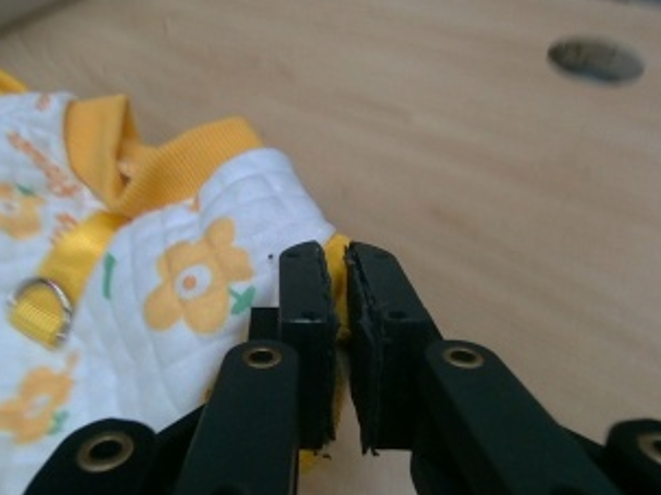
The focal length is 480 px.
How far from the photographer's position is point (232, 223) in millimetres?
116

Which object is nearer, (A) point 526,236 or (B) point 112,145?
(B) point 112,145

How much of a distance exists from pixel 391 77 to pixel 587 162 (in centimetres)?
10.7

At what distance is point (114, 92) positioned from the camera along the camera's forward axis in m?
0.25

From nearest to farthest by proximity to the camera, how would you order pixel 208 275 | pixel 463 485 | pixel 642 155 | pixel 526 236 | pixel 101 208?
pixel 463 485, pixel 208 275, pixel 101 208, pixel 526 236, pixel 642 155

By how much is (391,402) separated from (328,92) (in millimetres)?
208

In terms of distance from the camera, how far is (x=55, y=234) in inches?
6.03

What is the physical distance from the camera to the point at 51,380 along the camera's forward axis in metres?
0.12

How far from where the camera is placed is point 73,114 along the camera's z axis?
0.18m

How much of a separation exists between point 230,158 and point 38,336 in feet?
0.25

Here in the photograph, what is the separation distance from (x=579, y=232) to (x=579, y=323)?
0.04 metres

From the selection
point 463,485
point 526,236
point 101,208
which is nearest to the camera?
point 463,485

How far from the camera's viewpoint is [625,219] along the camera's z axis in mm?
199

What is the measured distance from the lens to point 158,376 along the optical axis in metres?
0.10

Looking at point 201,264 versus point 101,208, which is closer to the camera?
point 201,264

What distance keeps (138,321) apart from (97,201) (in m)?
0.07

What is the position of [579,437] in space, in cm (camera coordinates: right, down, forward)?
(3.3, 2.5, 6.5)

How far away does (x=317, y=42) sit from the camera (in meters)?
0.29

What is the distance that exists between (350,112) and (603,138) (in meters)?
0.12

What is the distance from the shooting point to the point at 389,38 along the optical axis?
29.3cm

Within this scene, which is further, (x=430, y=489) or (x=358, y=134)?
(x=358, y=134)

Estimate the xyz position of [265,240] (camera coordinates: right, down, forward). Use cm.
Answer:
(-1.5, -0.2, 11.0)

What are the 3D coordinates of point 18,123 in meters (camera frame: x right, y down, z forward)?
(-0.119, -0.048, 0.172)
